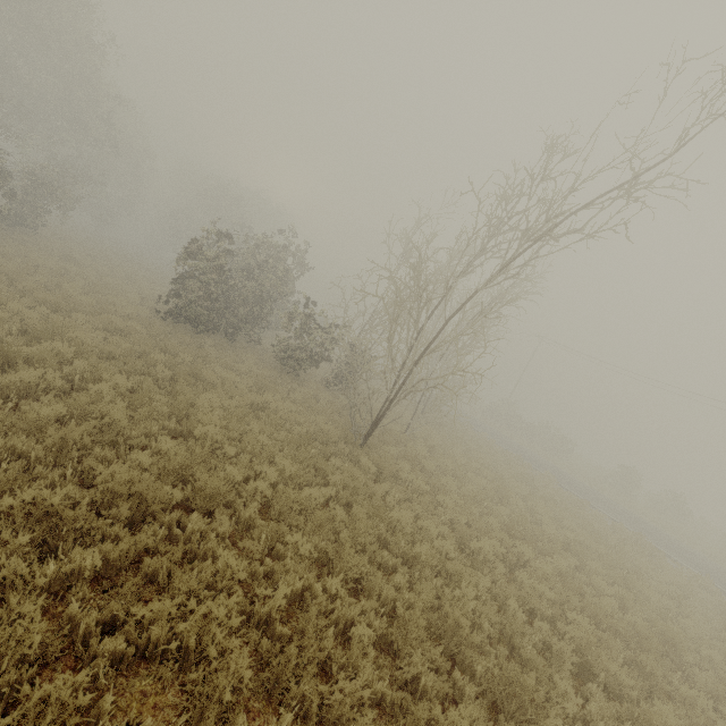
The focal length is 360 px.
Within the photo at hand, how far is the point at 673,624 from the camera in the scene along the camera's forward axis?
32.5ft

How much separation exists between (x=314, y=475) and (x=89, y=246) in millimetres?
31845

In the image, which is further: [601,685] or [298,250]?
[298,250]

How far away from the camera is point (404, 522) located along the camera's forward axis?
313 inches

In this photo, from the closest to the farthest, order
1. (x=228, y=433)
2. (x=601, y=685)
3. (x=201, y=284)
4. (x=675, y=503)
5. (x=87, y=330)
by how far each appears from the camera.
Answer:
(x=601, y=685), (x=228, y=433), (x=87, y=330), (x=201, y=284), (x=675, y=503)

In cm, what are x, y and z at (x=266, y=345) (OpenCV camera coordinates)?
(-587, -106, 2197)

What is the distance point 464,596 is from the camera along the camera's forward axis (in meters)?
6.77

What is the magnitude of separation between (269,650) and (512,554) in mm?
7453

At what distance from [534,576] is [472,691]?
4.70 m

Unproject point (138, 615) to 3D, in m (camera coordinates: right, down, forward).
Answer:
(-2.26, 2.55, 3.66)

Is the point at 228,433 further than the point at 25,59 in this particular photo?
No

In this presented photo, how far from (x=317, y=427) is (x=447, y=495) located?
4801mm

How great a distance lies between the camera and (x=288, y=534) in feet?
19.5

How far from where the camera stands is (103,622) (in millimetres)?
3779

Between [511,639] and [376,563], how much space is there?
2655mm

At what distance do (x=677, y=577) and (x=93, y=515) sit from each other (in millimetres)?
18541

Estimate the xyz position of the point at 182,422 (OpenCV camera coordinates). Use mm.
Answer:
(-4081, 1343, 8188)

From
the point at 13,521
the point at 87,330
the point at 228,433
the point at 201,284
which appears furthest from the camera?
the point at 201,284

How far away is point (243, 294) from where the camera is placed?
17.8 metres

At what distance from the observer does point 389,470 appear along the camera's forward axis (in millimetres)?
10680

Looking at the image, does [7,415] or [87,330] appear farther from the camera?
[87,330]

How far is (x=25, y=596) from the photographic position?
376cm
